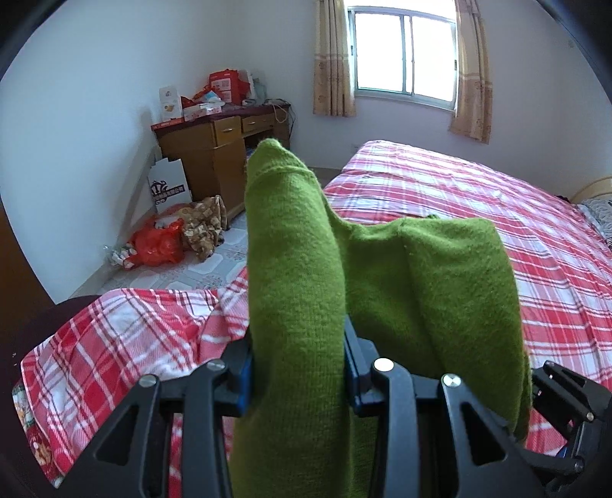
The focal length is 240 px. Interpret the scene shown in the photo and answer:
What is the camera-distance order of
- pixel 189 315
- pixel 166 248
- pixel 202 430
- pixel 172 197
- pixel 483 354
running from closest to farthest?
pixel 202 430 < pixel 483 354 < pixel 189 315 < pixel 166 248 < pixel 172 197

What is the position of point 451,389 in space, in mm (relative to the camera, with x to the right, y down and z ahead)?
(52, 44, 59)

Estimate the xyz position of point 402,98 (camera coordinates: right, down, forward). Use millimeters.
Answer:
(922, -1448, 1577)

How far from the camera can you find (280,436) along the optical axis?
0.214 feet

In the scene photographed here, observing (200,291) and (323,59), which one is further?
(323,59)

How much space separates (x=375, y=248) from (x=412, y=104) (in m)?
2.182

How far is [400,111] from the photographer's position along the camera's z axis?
5.395 feet

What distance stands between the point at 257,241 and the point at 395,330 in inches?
3.65

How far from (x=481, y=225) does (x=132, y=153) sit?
5.893 ft

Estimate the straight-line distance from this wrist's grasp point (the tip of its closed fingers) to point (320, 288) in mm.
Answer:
39

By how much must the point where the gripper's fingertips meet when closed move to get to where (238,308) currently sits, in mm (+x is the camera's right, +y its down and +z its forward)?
(-72, 21, 138)

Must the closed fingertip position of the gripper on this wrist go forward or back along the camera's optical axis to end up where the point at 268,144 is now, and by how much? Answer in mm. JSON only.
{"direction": "forward", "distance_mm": 32}

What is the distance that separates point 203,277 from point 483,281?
1.265m

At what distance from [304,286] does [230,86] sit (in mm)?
2125

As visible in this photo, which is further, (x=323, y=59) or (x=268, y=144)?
(x=323, y=59)

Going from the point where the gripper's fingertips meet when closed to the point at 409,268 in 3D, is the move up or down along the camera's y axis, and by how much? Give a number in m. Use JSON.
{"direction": "up", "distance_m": 0.030}

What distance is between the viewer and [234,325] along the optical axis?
0.241m

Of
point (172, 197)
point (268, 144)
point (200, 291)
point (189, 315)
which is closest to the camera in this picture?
point (268, 144)

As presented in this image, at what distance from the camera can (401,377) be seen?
69 mm

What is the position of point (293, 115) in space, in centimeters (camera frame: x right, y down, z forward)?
(-5.0, -142.4, 199.6)

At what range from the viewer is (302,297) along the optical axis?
0.313 feet

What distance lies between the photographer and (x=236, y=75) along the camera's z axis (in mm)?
1513

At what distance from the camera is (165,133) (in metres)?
1.269

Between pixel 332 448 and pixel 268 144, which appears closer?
pixel 332 448

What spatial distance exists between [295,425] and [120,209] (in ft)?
5.631

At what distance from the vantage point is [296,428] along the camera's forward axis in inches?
2.62

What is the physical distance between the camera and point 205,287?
3.744ft
